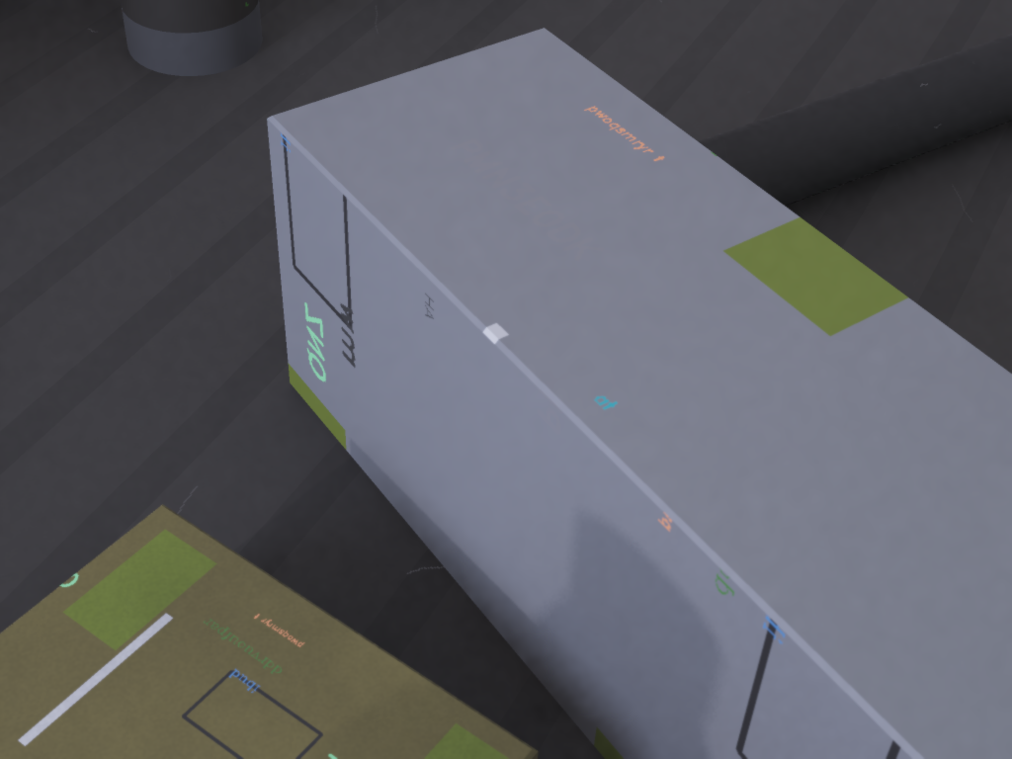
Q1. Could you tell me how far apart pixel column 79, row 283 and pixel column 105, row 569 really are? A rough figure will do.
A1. 0.13 metres.

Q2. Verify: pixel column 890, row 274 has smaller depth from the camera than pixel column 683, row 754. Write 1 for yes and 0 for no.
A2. 0

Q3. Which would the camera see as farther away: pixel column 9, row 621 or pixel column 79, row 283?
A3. Pixel column 79, row 283.

